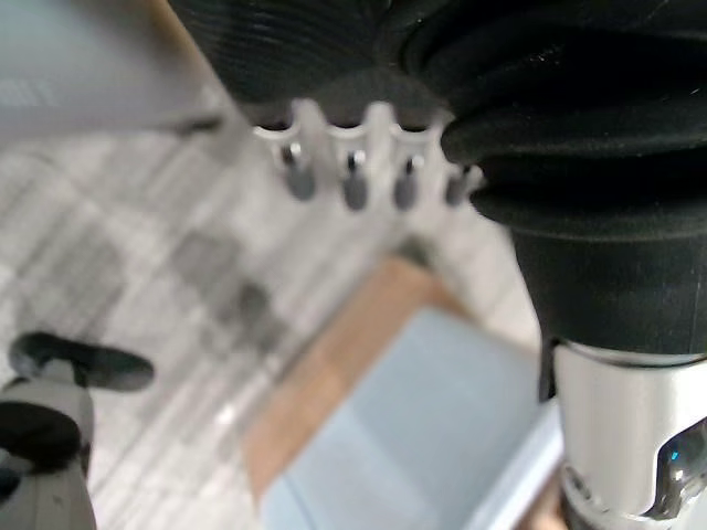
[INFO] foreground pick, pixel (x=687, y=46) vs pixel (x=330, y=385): pixel (x=687, y=46)
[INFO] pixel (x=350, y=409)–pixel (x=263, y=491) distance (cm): 19.9
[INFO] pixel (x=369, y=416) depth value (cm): 51.3
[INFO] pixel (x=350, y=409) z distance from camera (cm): 54.3
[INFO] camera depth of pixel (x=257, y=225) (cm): 59.8
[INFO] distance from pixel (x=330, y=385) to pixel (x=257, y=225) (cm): 31.7
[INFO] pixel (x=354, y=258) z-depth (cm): 72.0
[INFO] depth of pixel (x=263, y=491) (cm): 55.1
